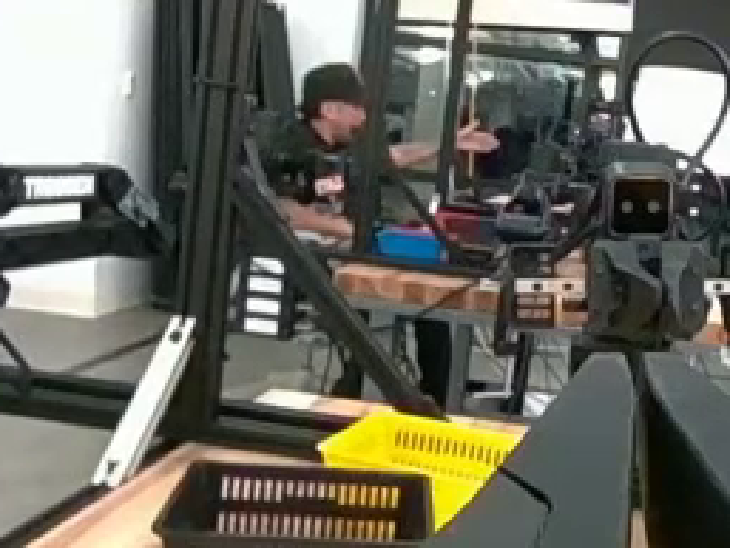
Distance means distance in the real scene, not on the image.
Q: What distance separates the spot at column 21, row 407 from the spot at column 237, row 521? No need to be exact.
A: The Euclidean distance from the spot at column 21, row 407 to the spot at column 237, row 521 measures 0.32 meters.
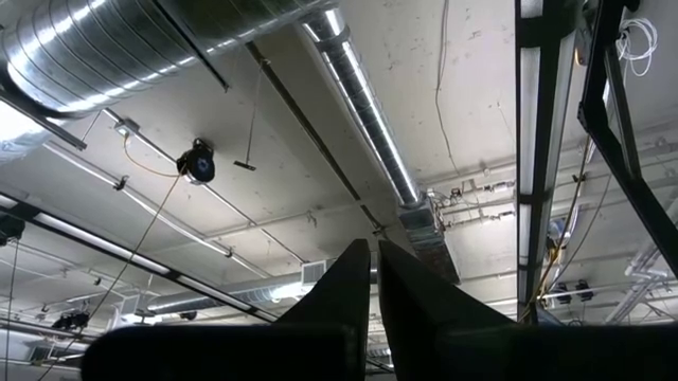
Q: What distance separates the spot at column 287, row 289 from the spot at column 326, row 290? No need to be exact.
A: The Euclidean distance from the spot at column 287, row 289 to the spot at column 326, row 290 measures 3.39 meters.
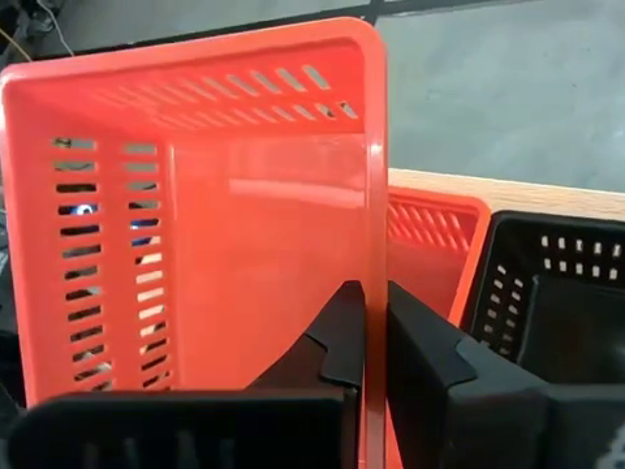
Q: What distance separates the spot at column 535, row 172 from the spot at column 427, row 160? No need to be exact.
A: The Euclidean distance from the spot at column 535, row 172 to the spot at column 427, row 160 measures 0.35 meters.
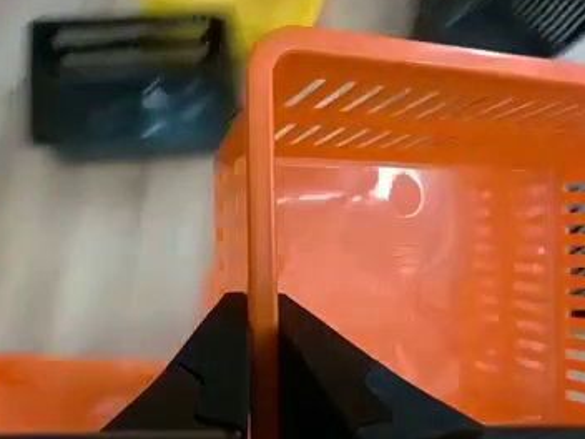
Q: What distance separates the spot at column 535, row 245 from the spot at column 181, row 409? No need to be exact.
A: The Euclidean distance from the spot at column 535, row 245 to the spot at column 181, row 409 measures 0.19 meters.
